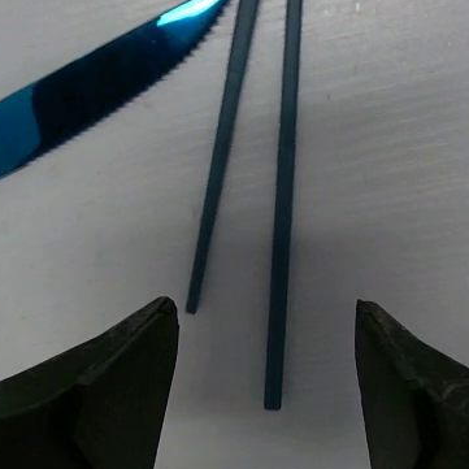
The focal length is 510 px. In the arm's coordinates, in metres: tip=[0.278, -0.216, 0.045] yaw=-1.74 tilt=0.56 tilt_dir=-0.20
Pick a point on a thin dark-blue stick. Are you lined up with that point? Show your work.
Thin dark-blue stick: at (285, 186)
Where the gripper would land: (266, 269)
Offset right in the image ≈ 0.006 m
Offset up in the image ≈ 0.030 m
Image right, in the arm's axes = (cos(yaw), sin(yaw)) = (cos(-1.74), sin(-1.74)) = (-0.168, -0.986)
Image up, in the arm's axes = (-sin(yaw), cos(yaw)) = (0.986, -0.168)
Move = offset right × image right + offset up × image up = 0.006 × (-0.168, -0.986) + 0.030 × (0.986, -0.168) = (0.029, -0.011) m
Target = tip + move = (0.278, -0.216) + (0.029, -0.011) = (0.307, -0.227) m
Length of the move = √(0.029² + (-0.011)²) = 0.031 m
Lined up (within 0.02 m)? 0.031 ≥ 0.02, so no
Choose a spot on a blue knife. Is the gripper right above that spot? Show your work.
Blue knife: at (37, 118)
Where the gripper would land: (266, 269)
Offset right in the image ≈ -0.073 m
Offset up in the image ≈ 0.053 m
Image right, in the arm's axes = (cos(yaw), sin(yaw)) = (cos(-1.74), sin(-1.74)) = (-0.168, -0.986)
Image up, in the arm's axes = (-sin(yaw), cos(yaw)) = (0.986, -0.168)
Move = offset right × image right + offset up × image up = -0.073 × (-0.168, -0.986) + 0.053 × (0.986, -0.168) = (0.065, 0.063) m
Target = tip + move = (0.278, -0.216) + (0.065, 0.063) = (0.343, -0.153) m
Length of the move = √(0.065² + 0.063²) = 0.091 m
Lined up (within 0.02 m)? 0.091 ≥ 0.02, so no
